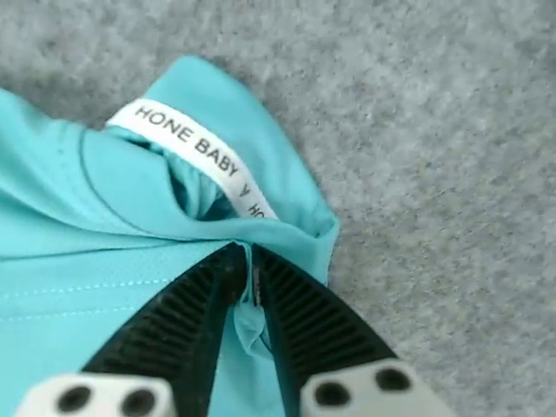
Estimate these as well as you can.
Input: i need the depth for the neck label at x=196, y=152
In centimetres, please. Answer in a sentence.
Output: The estimated depth of the neck label at x=196, y=152 from the camera is 11.1 cm.
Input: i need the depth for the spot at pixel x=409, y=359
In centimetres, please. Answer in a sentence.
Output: The estimated depth of the spot at pixel x=409, y=359 from the camera is 15.9 cm.
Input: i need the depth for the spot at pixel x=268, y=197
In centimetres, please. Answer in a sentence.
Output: The estimated depth of the spot at pixel x=268, y=197 from the camera is 12.2 cm.
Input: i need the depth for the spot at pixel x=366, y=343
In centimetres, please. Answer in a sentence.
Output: The estimated depth of the spot at pixel x=366, y=343 from the camera is 8.8 cm.
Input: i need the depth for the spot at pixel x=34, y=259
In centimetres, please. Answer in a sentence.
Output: The estimated depth of the spot at pixel x=34, y=259 from the camera is 12.4 cm.
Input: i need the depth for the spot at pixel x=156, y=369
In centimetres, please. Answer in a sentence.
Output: The estimated depth of the spot at pixel x=156, y=369 from the camera is 8.1 cm.
